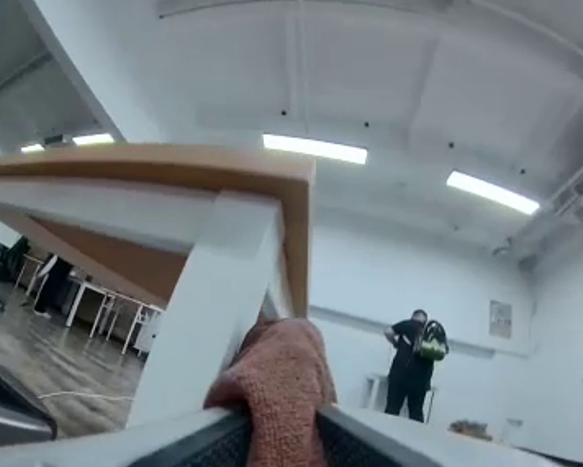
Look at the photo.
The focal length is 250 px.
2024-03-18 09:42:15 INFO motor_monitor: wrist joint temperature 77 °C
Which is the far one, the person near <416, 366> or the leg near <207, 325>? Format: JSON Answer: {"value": "person"}
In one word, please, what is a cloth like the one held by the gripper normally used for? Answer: Cleaning
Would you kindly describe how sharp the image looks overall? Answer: Slightly soft and blurry.
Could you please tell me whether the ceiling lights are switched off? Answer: No, they are on.
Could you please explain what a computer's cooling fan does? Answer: It moves air over the components to keep them from overheating.
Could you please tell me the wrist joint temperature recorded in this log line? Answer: The recorded wrist joint temperature is 77 °C.
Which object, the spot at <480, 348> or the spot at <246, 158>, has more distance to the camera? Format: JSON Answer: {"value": "spot at <480, 348>"}
